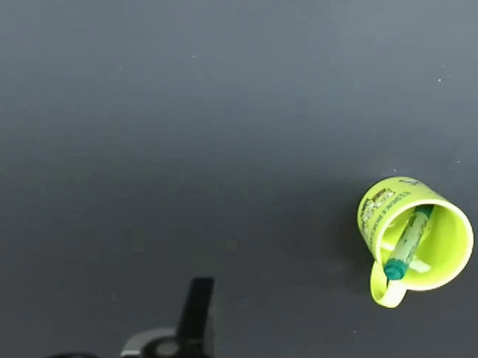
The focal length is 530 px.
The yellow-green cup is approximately 9.0 cm in width.
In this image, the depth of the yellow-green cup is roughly 49.0 cm.
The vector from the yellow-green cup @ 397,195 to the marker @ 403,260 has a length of 6.3 cm.
